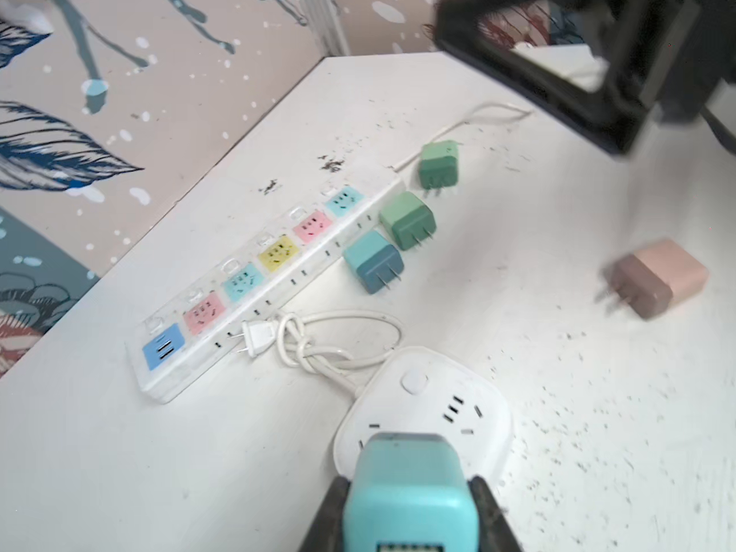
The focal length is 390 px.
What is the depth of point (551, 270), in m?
0.33
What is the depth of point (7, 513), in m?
0.32
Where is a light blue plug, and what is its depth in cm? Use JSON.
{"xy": [411, 514], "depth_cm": 7.2}
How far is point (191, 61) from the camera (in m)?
0.58
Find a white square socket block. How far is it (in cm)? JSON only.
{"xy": [179, 342], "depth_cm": 34.4}
